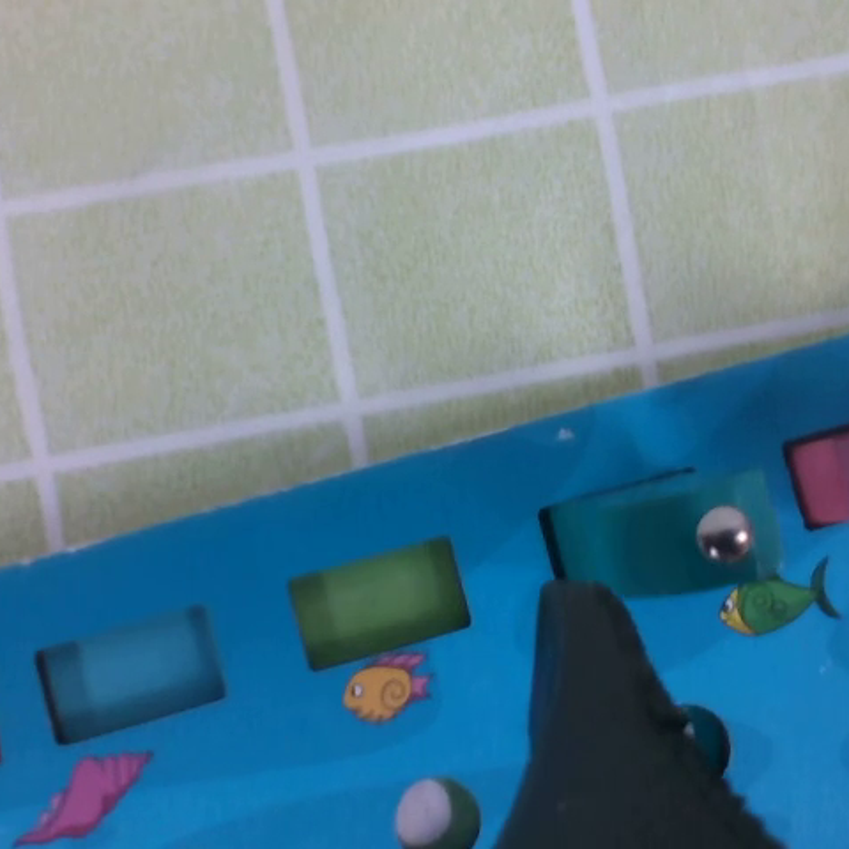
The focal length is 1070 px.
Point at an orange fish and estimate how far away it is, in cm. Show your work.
Pixel: (379, 690)
Endpoints: (349, 710), (414, 671)
Size in the image = √((414 − 349)² + (710 − 671)²) = 76 px
Physical size ≈ 1.1 cm
Distance from the camera = focal length × physical size ÷ size in the image = 1070 × 1.1 ÷ 76 = 15.5 cm
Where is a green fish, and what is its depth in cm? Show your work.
Pixel: (756, 609)
Endpoints: (721, 612), (824, 589)
Size in the image = √((824 − 721)² + (612 − 589)²) = 106 px
Physical size ≈ 1.6 cm
Distance from the camera = focal length × physical size ÷ size in the image = 1070 × 1.6 ÷ 106 = 16.2 cm
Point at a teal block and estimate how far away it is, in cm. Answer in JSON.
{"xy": [627, 538], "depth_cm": 13.8}
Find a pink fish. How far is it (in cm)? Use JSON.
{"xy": [99, 782], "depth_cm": 15.9}
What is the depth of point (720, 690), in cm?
16.2
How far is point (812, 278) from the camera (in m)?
0.177
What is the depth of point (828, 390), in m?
0.164
